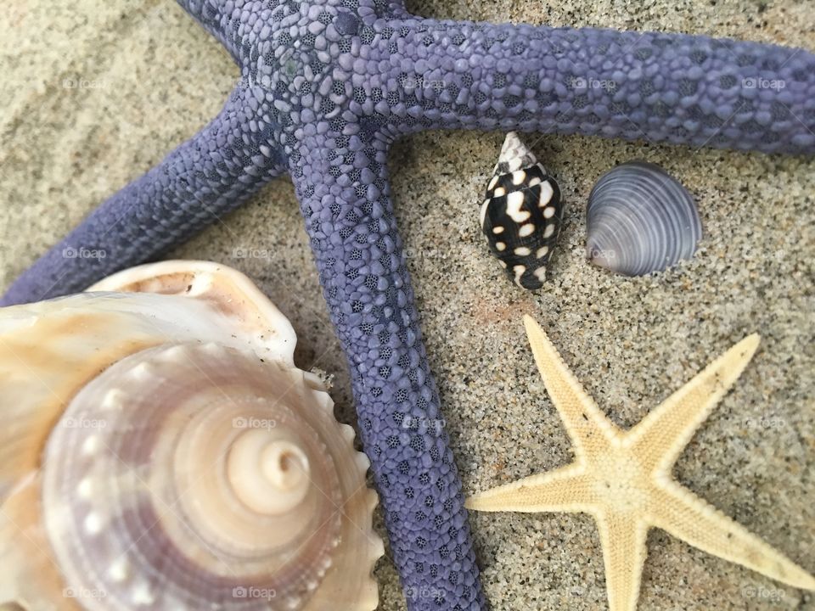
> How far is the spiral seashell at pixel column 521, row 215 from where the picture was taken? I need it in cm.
14.8 cm
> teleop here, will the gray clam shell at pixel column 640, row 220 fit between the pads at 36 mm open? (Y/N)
Y
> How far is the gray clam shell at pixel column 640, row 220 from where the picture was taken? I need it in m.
0.147 m
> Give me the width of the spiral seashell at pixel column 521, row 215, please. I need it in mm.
12 mm
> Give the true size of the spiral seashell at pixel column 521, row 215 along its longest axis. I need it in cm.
2.4 cm
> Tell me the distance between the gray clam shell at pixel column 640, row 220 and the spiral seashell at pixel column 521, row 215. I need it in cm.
1.8 cm
